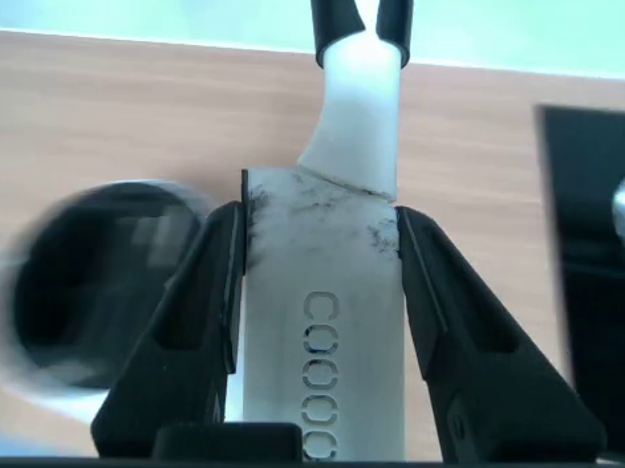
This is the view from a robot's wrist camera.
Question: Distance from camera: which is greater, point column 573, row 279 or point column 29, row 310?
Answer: point column 573, row 279

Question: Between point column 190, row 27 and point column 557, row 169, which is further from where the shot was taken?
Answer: point column 190, row 27

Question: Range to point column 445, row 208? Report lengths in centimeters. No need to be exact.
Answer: 54

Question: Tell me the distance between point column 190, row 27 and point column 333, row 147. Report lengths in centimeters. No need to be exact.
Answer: 63

